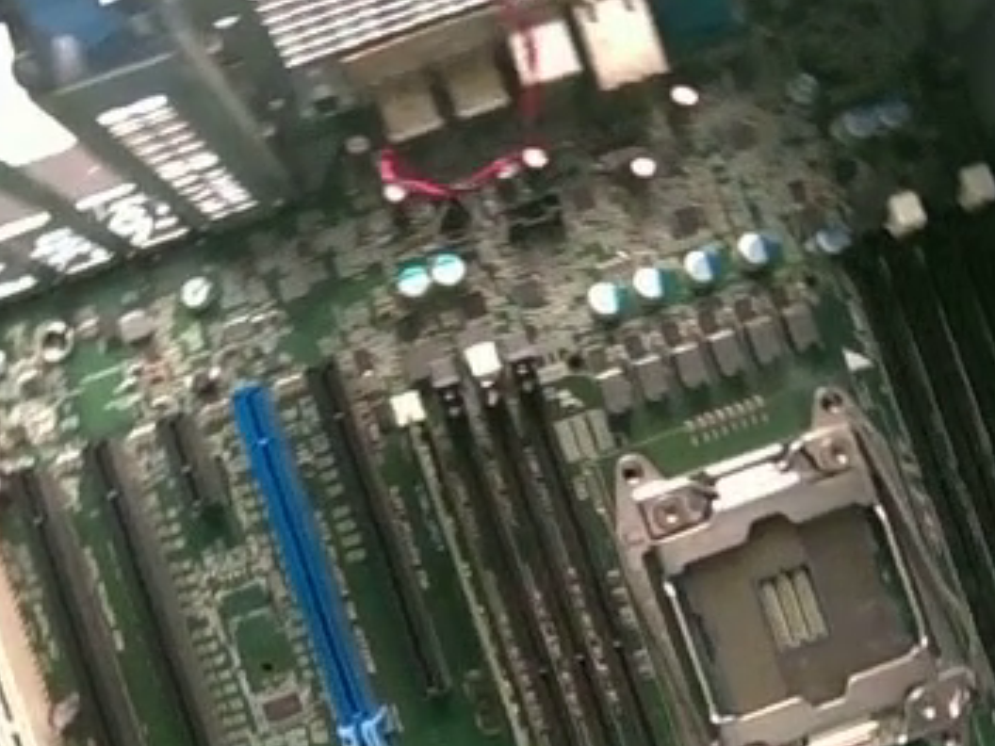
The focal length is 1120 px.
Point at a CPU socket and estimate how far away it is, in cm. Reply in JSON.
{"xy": [784, 575], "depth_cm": 29.3}
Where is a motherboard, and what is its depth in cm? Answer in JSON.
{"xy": [634, 490], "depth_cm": 29.3}
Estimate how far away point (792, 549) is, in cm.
29.2
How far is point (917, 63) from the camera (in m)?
0.300
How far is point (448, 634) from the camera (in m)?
0.293
